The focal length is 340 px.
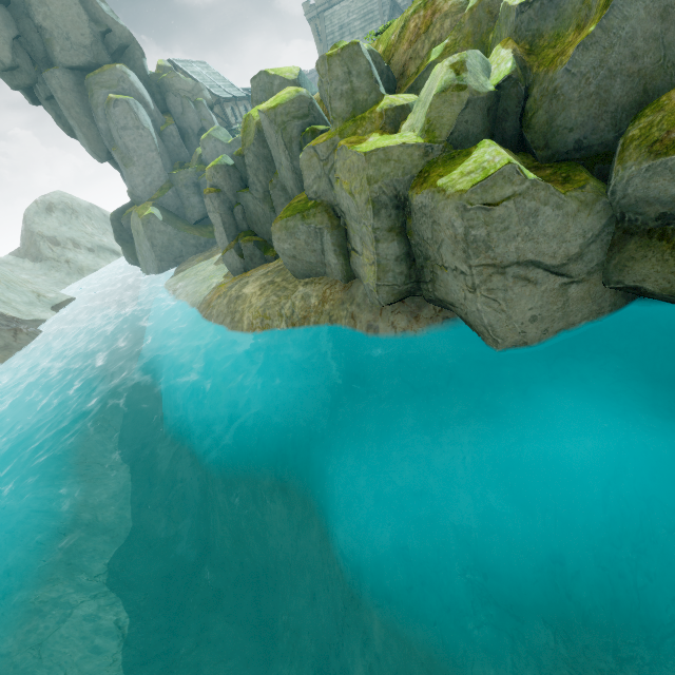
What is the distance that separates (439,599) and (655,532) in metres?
4.54

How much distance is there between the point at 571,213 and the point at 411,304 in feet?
15.5

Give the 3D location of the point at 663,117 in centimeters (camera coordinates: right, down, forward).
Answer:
(597, -402, 617)

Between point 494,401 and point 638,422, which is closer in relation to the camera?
point 638,422

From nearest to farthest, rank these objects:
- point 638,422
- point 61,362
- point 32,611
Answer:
point 638,422 → point 32,611 → point 61,362

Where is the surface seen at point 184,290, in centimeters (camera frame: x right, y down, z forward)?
(-1062, -325, 2336)

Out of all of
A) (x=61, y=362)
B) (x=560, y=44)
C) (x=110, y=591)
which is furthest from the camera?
(x=61, y=362)

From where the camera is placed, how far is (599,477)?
6.71 metres

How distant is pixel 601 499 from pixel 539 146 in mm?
7974

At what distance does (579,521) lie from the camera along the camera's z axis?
22.8 ft

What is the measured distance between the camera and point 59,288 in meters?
49.1

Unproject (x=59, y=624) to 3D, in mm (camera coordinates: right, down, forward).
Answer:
(-10068, 10412, 12227)

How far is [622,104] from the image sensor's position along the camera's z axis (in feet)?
23.1

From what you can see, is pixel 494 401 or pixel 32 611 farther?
pixel 32 611

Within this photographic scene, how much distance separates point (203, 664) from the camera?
12086 millimetres

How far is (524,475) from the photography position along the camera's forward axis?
721 centimetres

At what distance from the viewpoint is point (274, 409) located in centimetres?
1335

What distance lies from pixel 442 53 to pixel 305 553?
17503 mm

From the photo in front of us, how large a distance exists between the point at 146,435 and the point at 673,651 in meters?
25.2

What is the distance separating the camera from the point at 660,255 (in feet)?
21.7

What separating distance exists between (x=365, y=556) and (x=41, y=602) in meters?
13.1

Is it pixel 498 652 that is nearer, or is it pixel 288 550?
pixel 498 652

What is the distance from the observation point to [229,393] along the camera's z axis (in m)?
14.5
